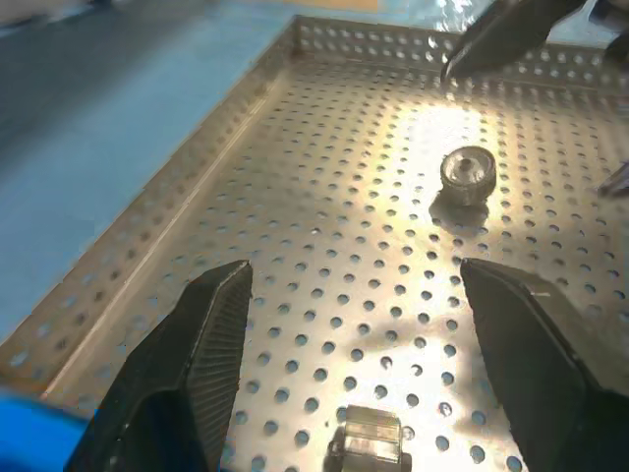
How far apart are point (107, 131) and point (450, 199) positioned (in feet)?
0.914

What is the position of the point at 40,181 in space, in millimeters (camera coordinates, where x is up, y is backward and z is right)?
(41, -277, -199)

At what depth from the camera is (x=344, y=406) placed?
0.567 ft

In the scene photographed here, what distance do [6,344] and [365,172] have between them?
0.748ft

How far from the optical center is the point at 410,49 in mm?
388

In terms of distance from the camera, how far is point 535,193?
0.867ft

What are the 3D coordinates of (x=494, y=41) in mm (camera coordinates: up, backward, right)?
(71, -138, 65)

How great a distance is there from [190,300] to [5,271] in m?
0.212

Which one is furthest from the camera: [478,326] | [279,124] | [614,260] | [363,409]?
[279,124]

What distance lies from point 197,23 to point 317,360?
46.3cm

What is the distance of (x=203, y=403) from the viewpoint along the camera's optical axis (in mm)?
67

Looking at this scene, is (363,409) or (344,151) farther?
(344,151)

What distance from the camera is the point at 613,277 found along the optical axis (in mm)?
217

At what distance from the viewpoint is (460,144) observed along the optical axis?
1.001ft

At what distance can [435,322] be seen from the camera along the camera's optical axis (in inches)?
7.87

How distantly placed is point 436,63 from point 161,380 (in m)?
0.410

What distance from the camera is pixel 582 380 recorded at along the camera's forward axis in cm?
6.0

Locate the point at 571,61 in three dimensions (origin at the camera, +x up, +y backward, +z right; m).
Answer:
(0.167, -0.359, 0.243)

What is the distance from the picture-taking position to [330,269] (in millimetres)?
223

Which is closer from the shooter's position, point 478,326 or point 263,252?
point 478,326

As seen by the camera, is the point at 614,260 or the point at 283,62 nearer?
the point at 614,260

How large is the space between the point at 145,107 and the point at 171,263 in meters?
0.187

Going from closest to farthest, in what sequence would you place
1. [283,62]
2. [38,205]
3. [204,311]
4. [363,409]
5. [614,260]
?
1. [204,311]
2. [363,409]
3. [614,260]
4. [38,205]
5. [283,62]
